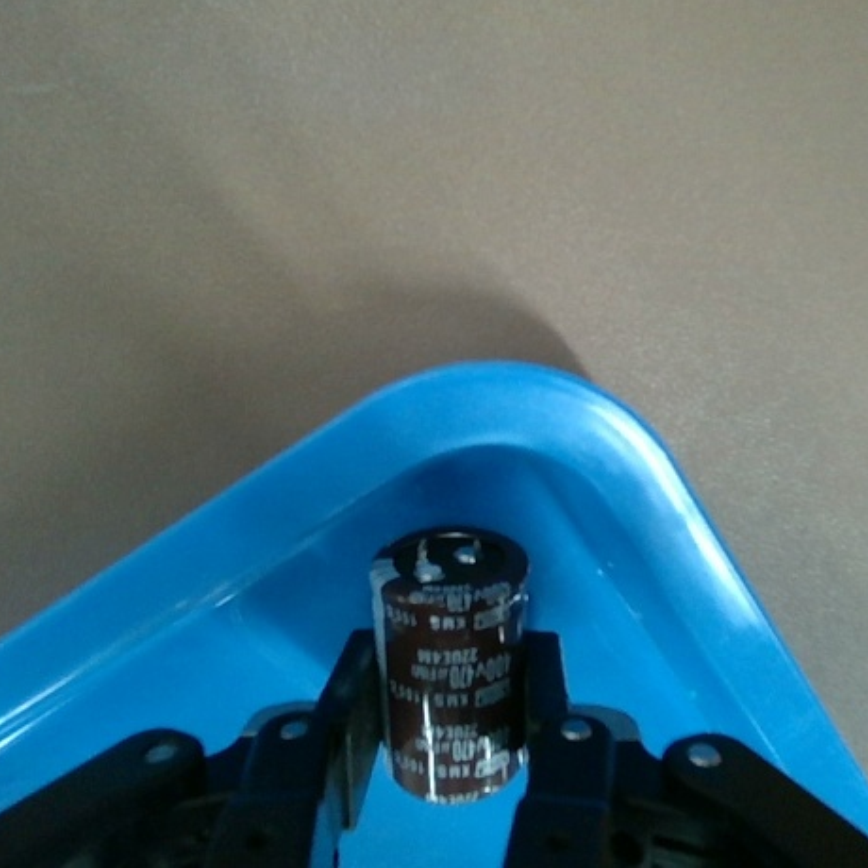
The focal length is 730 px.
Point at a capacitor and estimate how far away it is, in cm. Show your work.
Pixel: (448, 665)
Opposite edges: (450, 527), (450, 802)
Size in pixels = 802 − 527 = 275 px
Physical size ≈ 5.2 cm
Distance from the camera = focal length × physical size ÷ size in pixels = 730 × 5.2 ÷ 275 = 13.8 cm
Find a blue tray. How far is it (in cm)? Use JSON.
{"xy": [646, 472], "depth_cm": 12.3}
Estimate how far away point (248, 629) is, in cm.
15.9
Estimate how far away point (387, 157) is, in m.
0.13
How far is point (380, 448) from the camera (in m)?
0.12
